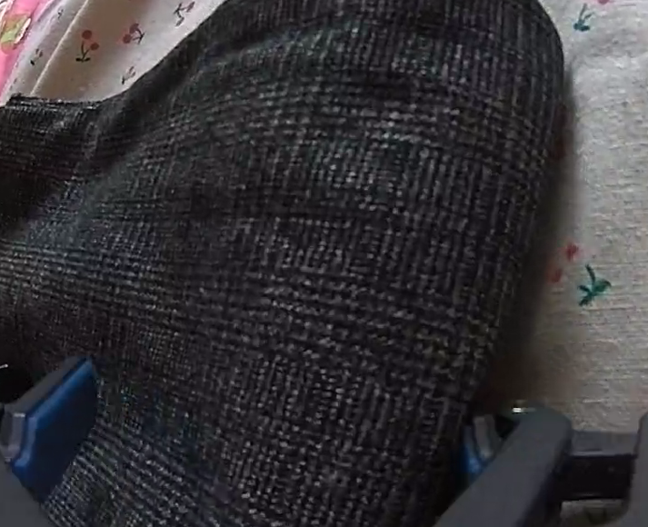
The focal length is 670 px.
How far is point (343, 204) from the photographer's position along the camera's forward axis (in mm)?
128

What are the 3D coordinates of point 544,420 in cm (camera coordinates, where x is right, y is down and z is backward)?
(3.2, 2.3, -9.4)

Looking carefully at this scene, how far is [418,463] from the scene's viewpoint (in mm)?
112

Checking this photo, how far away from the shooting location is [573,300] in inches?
5.15

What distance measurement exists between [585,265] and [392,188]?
4.4 cm

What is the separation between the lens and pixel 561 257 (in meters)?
0.135

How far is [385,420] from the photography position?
0.382 ft

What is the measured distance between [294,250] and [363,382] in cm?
3.0

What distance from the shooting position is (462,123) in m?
0.127

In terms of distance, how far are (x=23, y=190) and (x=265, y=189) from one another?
0.134 m

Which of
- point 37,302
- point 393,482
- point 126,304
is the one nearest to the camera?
point 393,482

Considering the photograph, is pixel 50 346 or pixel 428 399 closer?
pixel 428 399

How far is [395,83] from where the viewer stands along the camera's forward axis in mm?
133

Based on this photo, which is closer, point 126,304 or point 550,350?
point 550,350

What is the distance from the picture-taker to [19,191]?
0.231 m

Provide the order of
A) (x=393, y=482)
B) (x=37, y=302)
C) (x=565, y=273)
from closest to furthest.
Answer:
(x=393, y=482), (x=565, y=273), (x=37, y=302)

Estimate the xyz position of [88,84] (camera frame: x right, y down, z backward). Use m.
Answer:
(-0.122, -0.093, -0.329)

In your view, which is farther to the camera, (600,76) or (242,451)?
(600,76)

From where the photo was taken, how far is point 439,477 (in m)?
0.111

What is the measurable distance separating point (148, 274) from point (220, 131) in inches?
1.53

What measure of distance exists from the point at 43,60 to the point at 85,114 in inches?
8.63

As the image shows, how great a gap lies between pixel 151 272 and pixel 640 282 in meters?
0.110

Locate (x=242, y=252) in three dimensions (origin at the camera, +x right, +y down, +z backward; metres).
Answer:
(-0.017, -0.002, -0.140)
